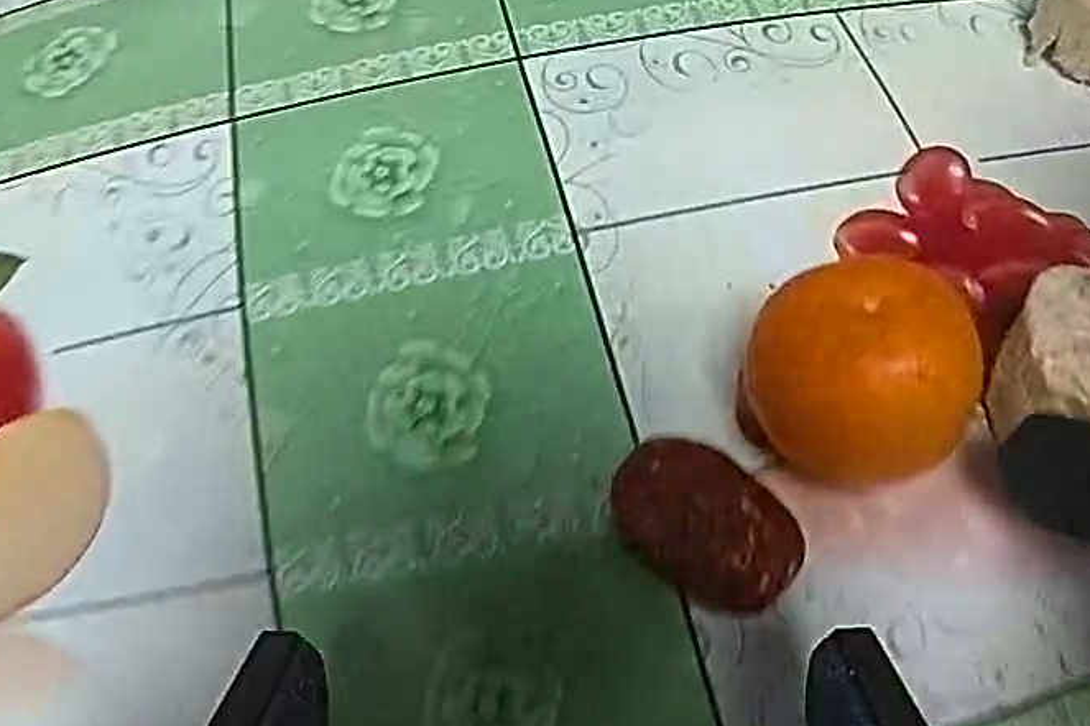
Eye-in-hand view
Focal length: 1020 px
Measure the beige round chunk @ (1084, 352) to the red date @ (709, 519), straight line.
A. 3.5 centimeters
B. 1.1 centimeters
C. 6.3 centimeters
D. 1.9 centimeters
C
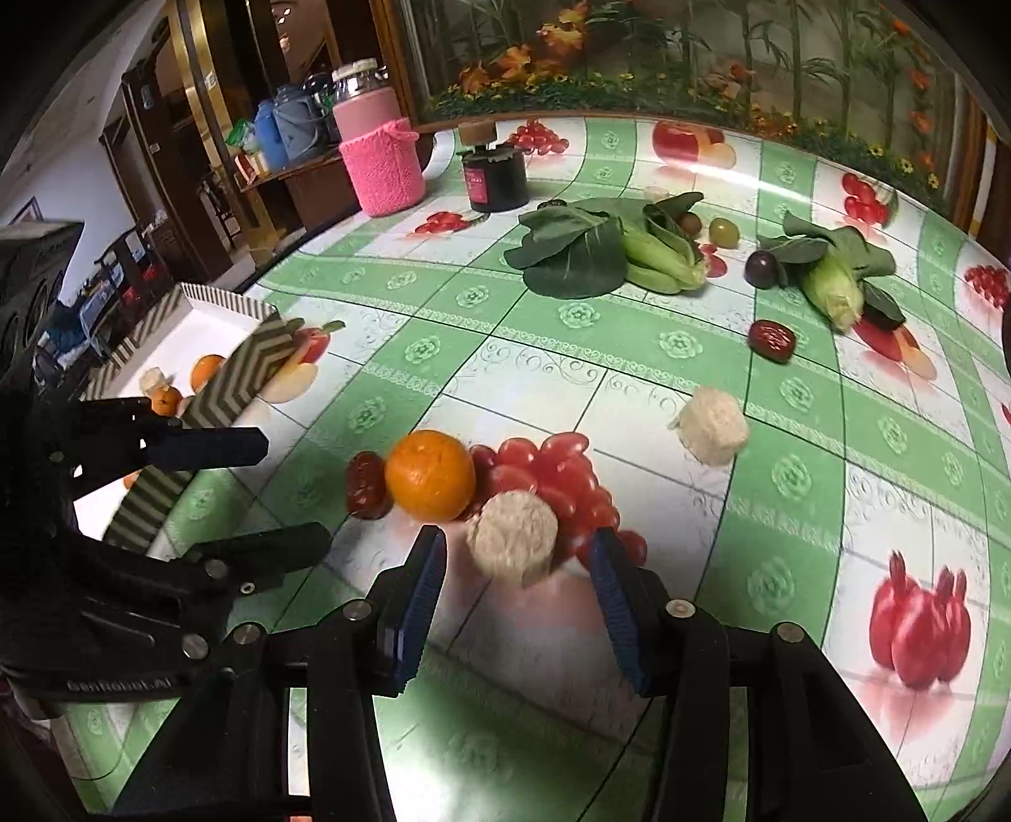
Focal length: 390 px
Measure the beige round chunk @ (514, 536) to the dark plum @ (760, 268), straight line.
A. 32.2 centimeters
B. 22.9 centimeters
B
